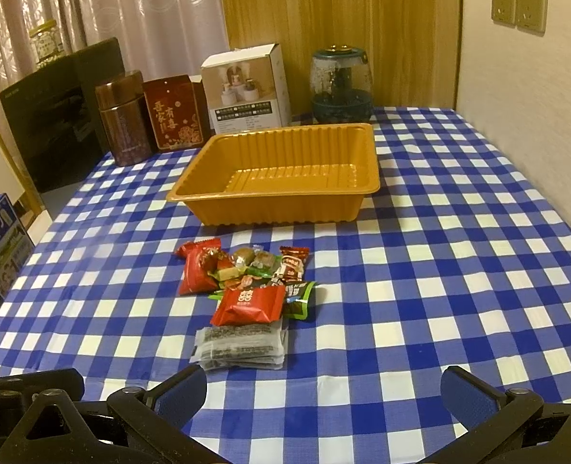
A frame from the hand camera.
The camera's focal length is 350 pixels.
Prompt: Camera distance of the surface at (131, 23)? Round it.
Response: Close to 137cm.

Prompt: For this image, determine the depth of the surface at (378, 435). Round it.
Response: 24cm.

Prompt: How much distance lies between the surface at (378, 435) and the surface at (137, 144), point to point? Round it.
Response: Around 72cm, point to point.

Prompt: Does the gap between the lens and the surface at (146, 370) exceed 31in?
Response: no

